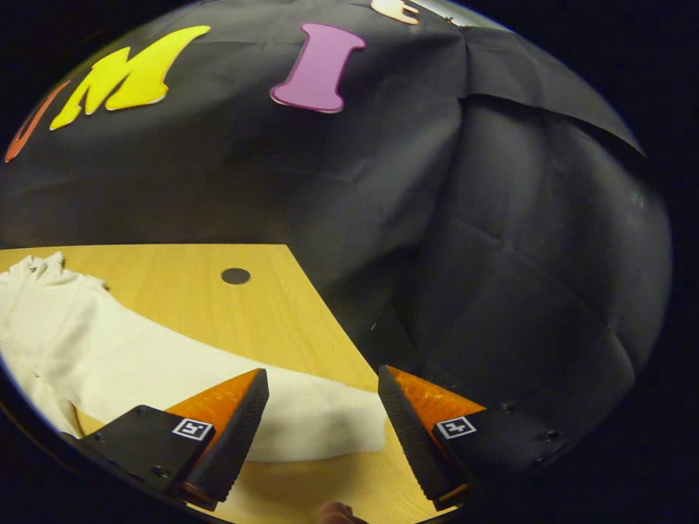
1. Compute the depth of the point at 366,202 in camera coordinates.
0.582 m
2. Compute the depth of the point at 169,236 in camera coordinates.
0.418 m
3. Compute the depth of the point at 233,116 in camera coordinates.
0.343 m
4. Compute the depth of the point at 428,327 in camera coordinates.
0.583 m
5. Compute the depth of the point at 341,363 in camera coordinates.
0.267 m
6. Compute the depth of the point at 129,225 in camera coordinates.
0.345 m
